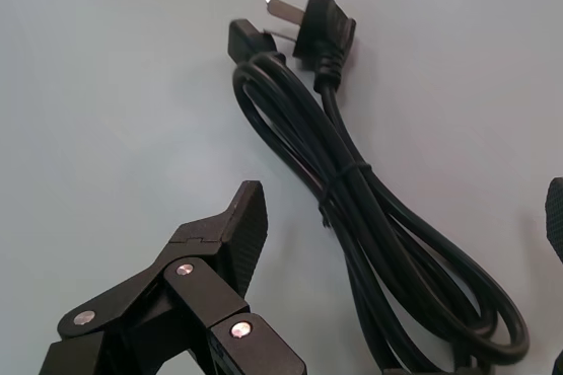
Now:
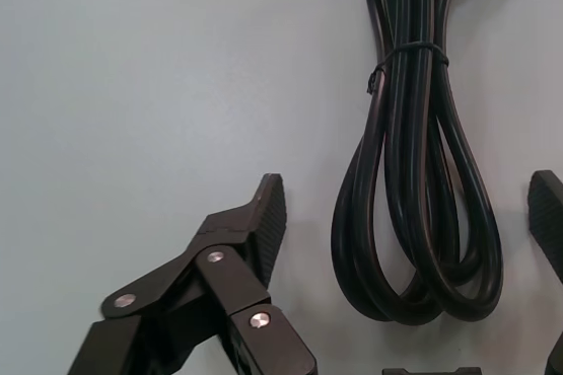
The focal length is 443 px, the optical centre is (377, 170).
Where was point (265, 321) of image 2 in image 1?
on the gripper
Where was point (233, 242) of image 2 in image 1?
on the gripper
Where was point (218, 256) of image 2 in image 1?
on the gripper
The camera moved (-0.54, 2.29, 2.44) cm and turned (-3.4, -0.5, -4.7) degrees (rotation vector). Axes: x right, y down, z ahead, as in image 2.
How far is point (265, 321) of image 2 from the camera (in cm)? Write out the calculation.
Same point in image 1: it moves with the camera, so can't triangulate
Depth by eye ≈ 8.9 cm
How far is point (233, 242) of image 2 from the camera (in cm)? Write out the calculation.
Same point in image 1: it moves with the camera, so can't triangulate
Depth by eye ≈ 11.9 cm
